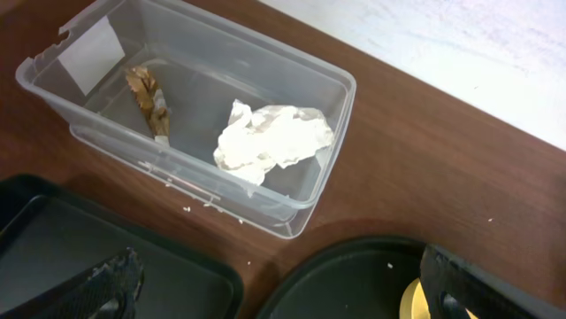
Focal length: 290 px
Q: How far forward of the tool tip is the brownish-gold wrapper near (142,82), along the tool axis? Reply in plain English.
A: It's 32.3 cm.
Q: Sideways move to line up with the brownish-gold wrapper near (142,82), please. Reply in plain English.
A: That's 19.2 cm to the left.
